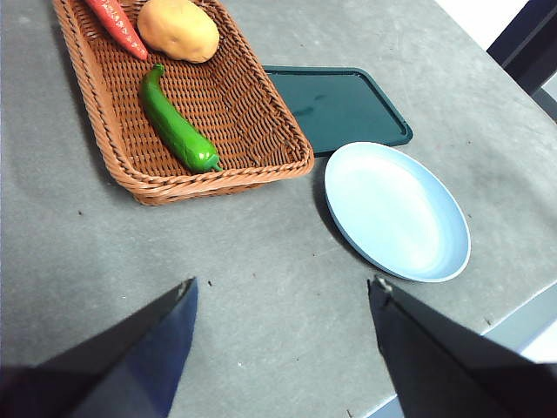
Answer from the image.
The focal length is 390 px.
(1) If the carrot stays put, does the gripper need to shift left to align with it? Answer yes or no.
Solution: Yes.
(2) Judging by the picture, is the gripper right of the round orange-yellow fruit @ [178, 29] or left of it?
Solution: Right.
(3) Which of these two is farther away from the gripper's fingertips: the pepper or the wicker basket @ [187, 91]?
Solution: The wicker basket.
